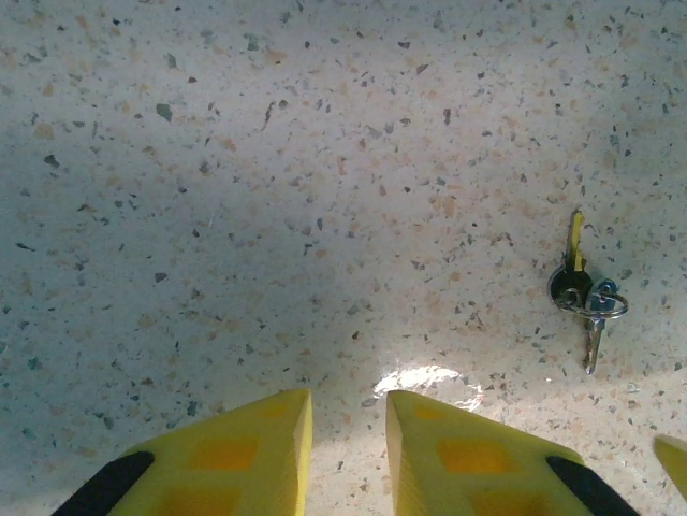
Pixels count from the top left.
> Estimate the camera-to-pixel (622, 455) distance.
approximately 13.7 centimeters
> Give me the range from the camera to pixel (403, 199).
approximately 11.4 centimeters
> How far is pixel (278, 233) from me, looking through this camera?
approximately 10.8 centimeters
